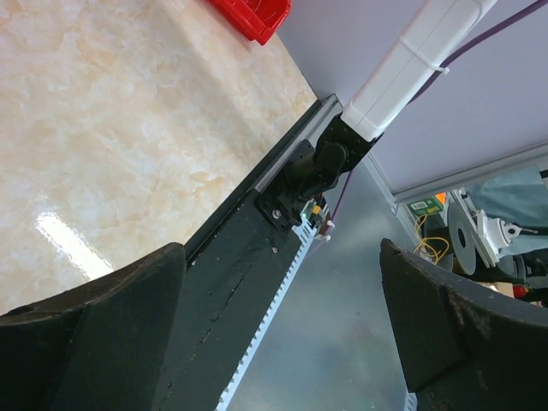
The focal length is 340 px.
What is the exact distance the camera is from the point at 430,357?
0.097 m

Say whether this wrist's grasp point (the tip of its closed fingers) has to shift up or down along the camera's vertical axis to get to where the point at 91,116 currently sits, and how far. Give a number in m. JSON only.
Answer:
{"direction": "up", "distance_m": 0.109}

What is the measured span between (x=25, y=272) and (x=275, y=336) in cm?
27.4

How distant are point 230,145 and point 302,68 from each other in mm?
365

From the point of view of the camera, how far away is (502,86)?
606 mm

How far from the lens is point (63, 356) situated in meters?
0.067

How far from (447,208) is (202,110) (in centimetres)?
73.7

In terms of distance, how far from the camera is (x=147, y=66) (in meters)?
0.400

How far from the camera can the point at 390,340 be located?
0.611 meters

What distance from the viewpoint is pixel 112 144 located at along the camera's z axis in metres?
0.339

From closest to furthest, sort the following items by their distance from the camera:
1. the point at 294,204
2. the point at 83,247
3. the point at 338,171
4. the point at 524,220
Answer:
the point at 83,247 → the point at 338,171 → the point at 294,204 → the point at 524,220

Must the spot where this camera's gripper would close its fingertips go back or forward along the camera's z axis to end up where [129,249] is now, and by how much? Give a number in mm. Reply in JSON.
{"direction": "forward", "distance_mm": 173}

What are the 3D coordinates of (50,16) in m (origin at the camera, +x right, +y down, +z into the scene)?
(-0.227, -0.189, 0.330)

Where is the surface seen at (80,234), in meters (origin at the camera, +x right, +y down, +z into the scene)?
(-0.175, 0.025, 0.293)

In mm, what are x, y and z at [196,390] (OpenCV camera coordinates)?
(-79, 178, 322)

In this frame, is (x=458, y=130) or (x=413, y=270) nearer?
(x=413, y=270)

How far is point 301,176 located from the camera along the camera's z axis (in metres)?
0.492

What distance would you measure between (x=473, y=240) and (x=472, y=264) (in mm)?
104

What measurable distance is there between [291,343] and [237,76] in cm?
40.0

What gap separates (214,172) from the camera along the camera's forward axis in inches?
16.92

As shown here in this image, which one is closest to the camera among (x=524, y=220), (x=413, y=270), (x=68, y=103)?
(x=413, y=270)

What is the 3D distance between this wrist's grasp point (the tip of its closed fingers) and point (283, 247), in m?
0.327

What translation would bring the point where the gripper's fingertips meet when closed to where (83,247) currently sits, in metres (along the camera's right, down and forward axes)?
(-0.173, 0.017, 0.143)

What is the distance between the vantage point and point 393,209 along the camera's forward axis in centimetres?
79.8

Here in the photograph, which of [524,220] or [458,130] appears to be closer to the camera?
[458,130]

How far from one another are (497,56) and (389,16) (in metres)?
0.204

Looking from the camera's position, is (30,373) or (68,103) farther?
(68,103)
